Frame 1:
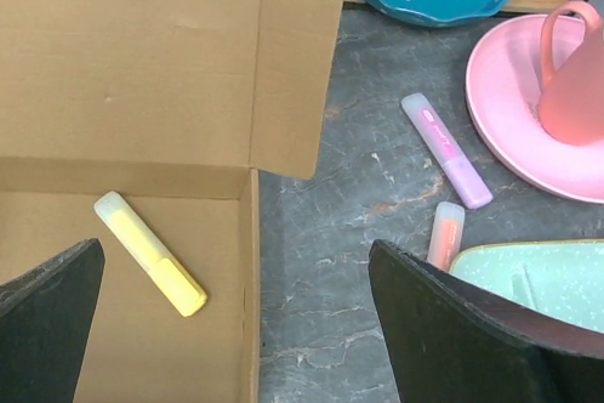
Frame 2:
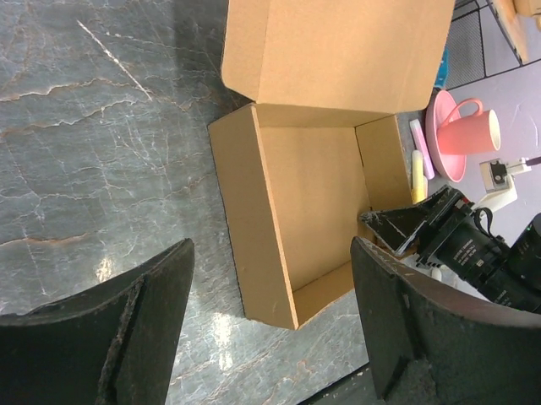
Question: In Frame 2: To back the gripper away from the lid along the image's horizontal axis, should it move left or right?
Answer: left

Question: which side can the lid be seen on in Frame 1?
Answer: left

